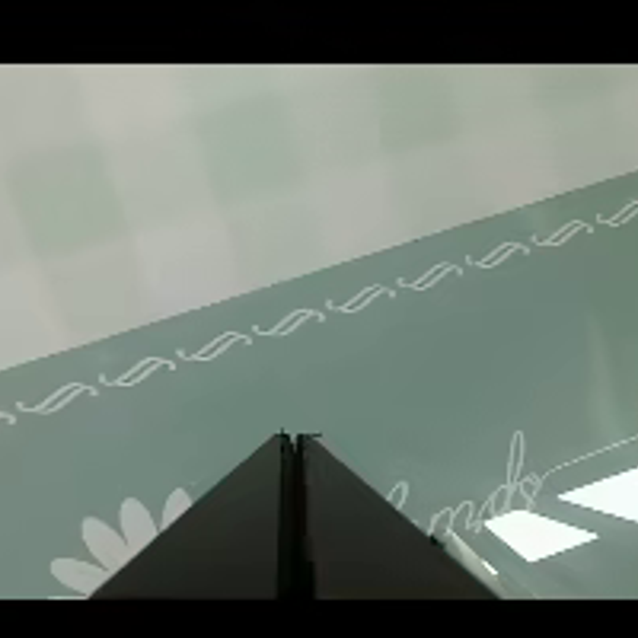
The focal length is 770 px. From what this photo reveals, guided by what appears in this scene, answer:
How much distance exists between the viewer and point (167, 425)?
334 mm

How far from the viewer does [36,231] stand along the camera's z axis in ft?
1.016

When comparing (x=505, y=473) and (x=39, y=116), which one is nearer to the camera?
(x=39, y=116)

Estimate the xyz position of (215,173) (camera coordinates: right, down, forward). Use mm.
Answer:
(-44, -61, 325)

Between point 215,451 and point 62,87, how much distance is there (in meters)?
0.165

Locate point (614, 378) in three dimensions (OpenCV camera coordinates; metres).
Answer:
(0.148, 0.030, 0.388)

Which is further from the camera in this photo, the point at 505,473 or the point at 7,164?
the point at 505,473

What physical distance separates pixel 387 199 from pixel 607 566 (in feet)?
0.743

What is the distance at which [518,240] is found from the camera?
365 mm

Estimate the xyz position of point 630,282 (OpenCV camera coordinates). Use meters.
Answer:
(0.154, -0.018, 0.383)

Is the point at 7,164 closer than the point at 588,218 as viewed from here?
Yes

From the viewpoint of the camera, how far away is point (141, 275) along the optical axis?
0.323 metres

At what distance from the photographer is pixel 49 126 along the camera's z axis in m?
0.306

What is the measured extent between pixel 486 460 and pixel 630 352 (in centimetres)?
9.2

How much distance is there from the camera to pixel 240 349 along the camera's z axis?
338mm

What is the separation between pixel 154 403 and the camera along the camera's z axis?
33.1cm

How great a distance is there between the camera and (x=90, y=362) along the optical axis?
322 millimetres

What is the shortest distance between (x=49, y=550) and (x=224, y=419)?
0.094 m

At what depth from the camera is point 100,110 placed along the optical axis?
31.0 cm

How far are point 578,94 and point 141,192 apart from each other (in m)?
0.207

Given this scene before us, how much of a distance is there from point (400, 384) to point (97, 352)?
13.8cm
